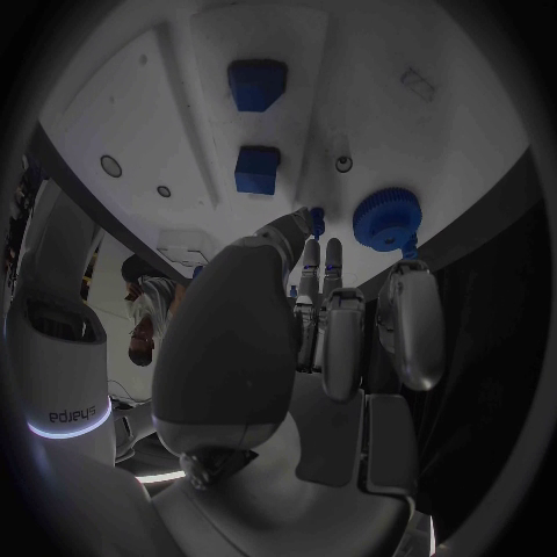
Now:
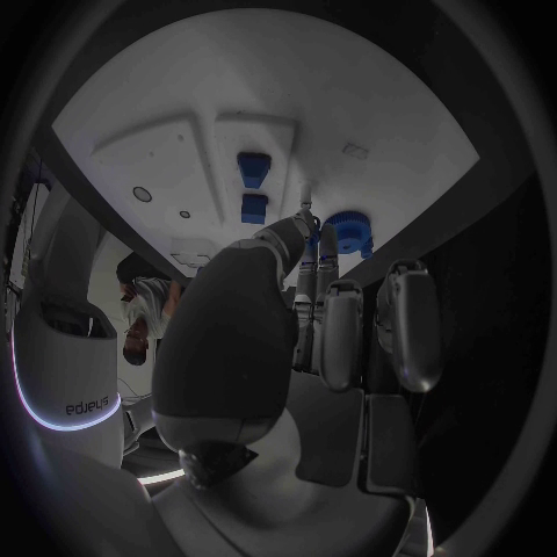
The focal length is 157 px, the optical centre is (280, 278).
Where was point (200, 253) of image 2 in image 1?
[190, 248]
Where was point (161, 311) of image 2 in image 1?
[167, 311]
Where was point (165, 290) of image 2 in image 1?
[172, 290]
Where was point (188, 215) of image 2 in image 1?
[168, 192]
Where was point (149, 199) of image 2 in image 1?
[119, 172]
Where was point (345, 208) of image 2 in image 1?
[388, 183]
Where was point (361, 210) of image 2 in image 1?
[411, 187]
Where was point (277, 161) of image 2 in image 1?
[298, 78]
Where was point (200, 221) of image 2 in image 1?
[184, 200]
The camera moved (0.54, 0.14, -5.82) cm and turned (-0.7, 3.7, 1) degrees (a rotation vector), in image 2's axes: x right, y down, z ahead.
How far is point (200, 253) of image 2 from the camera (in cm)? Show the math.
Same point in image 1: (190, 248)
Lens distortion: too large to triangulate
Estimated depth ~ 21.2 cm
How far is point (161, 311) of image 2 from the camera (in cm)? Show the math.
Same point in image 1: (167, 311)
Lens distortion: too large to triangulate
Estimated depth ~ 101.2 cm
